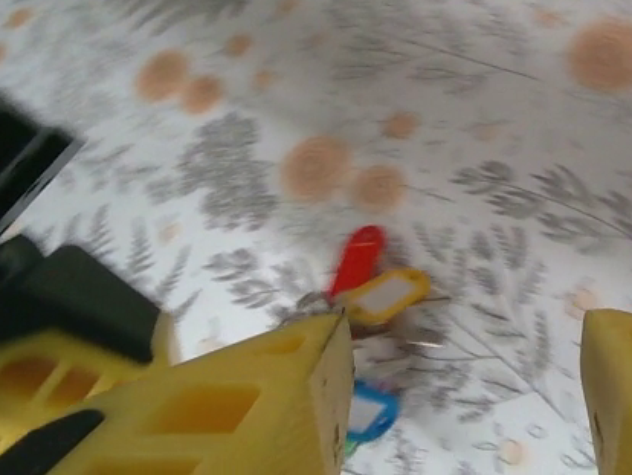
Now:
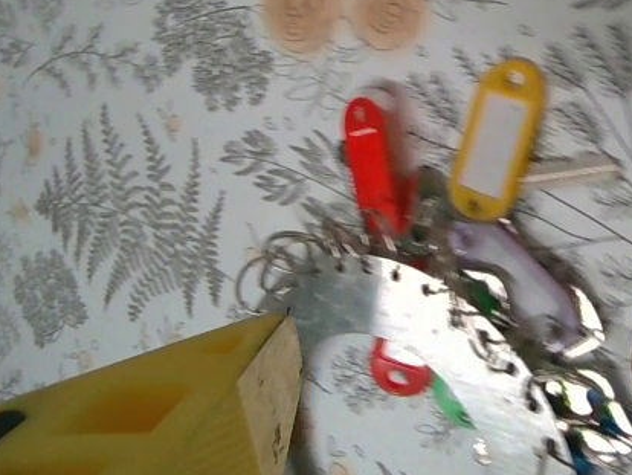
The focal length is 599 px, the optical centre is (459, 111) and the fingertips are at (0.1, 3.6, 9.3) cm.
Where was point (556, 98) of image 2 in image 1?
[474, 264]
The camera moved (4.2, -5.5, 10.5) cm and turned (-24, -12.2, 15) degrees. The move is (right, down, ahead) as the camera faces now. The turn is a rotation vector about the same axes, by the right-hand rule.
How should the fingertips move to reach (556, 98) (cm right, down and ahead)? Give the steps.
Same point in image 1: (474, 264)
Lens distortion: small
Without the rotation = (474, 264) rotated by (24, 12.2, -15) degrees = (610, -15)
Parallax in y = -15 - 98 = -113 px
Pixels from centre = -15 - 111 = -126 px
Depth = (focal length × move down - pixels from centre × move ahead) / parallax = (599 × (-5.5) - (-126) × 10.5) / (-113) = (-3294.5 - (-1323)) / (-113) = -1971.5 / (-113) = 17.4 cm
Right of the camera = (x - centre x) × depth / focal length = (556 - 459) × 17.4 / 599 = 2.8 cm
Down from the camera = (y - centre y) × depth / focal length = (98 - 111) × 17.4 / 599 = -0.4 cm
From the fingertips = (right, down, depth) - fingertips = (2.8, -0.4, 17.4) - (0.1, 3.6, 9.3) = (2.7, -4.0, 8.1) cm
Between the fingers? no
